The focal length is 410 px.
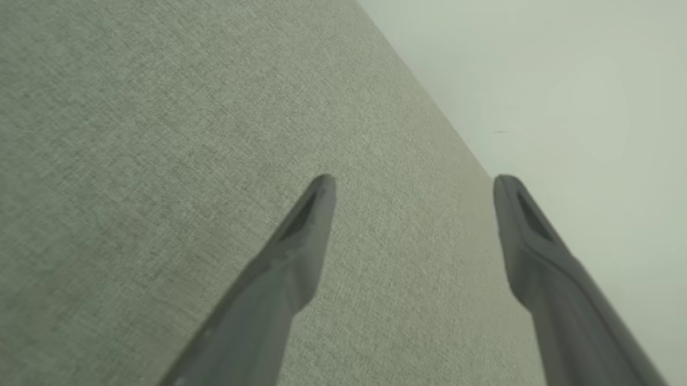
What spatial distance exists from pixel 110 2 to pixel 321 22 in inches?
5.90

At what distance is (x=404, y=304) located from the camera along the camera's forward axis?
24.2 centimetres

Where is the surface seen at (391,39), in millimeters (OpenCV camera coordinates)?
(67, -221, 561)

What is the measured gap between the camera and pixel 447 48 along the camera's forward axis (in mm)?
550

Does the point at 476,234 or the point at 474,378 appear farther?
the point at 476,234

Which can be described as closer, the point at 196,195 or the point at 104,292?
the point at 104,292

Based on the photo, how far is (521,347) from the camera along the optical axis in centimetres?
33.5

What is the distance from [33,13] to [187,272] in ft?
0.36

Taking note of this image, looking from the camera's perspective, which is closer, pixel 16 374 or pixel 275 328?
pixel 275 328

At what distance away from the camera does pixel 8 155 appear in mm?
138

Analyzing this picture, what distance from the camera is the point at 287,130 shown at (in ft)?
0.72

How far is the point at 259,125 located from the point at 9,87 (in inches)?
3.71

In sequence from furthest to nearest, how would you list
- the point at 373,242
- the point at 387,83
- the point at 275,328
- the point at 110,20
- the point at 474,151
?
the point at 474,151, the point at 387,83, the point at 373,242, the point at 110,20, the point at 275,328

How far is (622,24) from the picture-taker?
0.46 m

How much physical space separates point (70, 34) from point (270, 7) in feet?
0.40

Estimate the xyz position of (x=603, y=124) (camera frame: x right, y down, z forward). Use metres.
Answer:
(0.397, -0.102, 0.563)

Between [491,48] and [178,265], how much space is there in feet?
1.67

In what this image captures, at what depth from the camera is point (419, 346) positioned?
241 millimetres

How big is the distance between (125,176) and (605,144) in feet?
2.14

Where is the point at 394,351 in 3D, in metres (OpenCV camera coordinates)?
(0.028, 0.085, 0.226)

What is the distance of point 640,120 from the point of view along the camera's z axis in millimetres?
542

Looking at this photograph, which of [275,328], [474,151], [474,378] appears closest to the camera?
[275,328]

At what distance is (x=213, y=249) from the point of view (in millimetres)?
174
